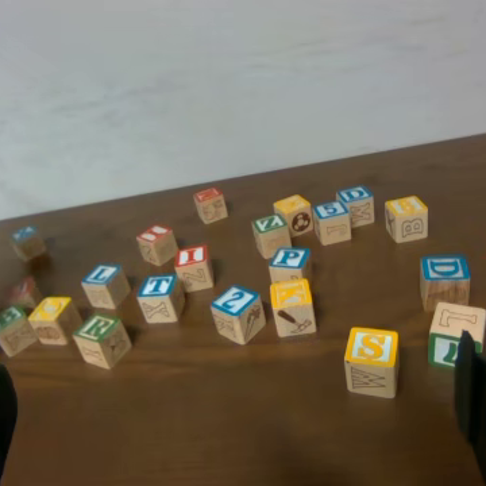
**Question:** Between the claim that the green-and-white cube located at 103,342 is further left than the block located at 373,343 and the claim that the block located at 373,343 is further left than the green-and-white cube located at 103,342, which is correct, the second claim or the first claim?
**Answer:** the first claim

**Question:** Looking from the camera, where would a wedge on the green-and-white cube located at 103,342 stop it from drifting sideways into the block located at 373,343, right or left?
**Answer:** right

